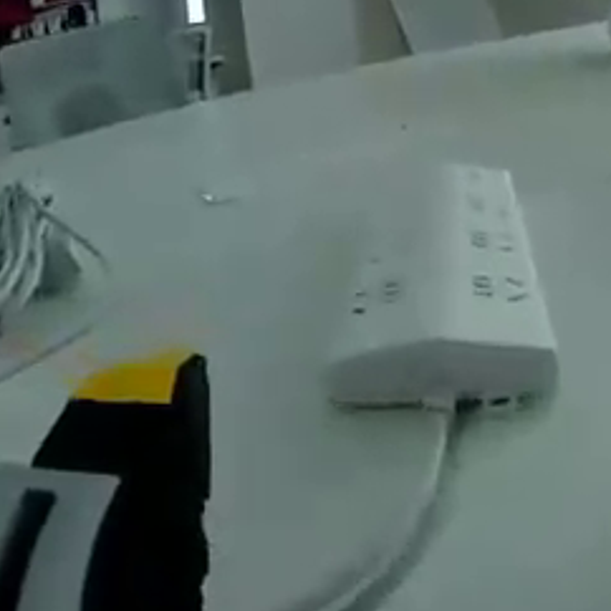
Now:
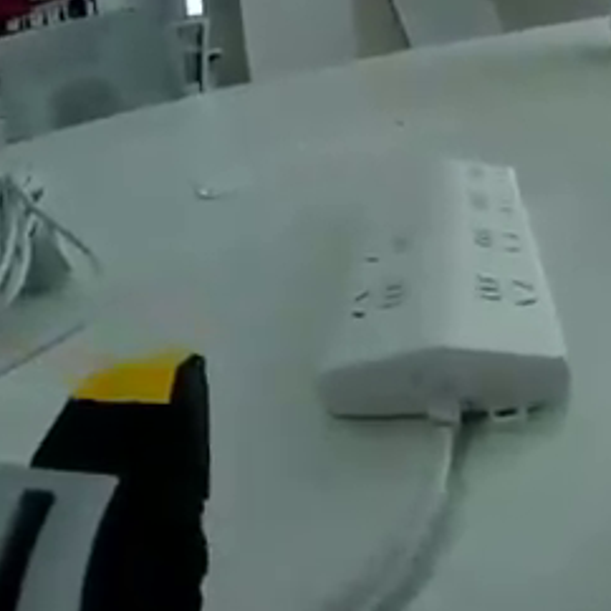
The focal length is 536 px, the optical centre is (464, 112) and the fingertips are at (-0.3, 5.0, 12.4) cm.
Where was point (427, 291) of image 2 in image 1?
[425, 289]
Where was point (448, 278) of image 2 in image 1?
[445, 277]
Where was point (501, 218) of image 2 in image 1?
[496, 220]
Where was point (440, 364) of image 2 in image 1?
[437, 357]
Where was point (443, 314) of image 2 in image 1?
[440, 309]
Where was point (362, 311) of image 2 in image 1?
[362, 308]
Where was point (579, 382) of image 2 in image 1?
[568, 373]
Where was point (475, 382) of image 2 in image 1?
[470, 375]
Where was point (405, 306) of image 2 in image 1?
[403, 302]
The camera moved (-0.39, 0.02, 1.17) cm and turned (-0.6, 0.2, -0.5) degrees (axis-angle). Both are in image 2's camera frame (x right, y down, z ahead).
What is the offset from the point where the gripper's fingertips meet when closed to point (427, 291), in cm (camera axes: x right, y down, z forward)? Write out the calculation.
In image 1: (425, 289)
Lens distortion: too large to triangulate
Depth by eye ≈ 21.2 cm
Right of the camera ≈ -1.5 cm
Down from the camera ≈ 7.4 cm
From the fingertips = (right, down, depth) - fingertips = (-1.5, 7.4, 21.2) - (-0.3, 5.0, 12.4) = (-1.2, 2.4, 8.8) cm
Between the fingers? no
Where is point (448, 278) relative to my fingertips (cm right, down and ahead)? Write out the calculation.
In image 1: (445, 277)
Lens distortion: small
Corrected for the turn = (445, 277) rotated by (0.6, -0.2, 0.5) degrees = (442, 271)
Parallax in y = 271 - 278 = -7 px, too small to triangulate
Depth by eye ≈ 22.2 cm
Right of the camera ≈ -0.7 cm
Down from the camera ≈ 7.1 cm
From the fingertips = (right, down, depth) - fingertips = (-0.7, 7.1, 22.2) - (-0.3, 5.0, 12.4) = (-0.4, 2.1, 9.8) cm
Between the fingers? no
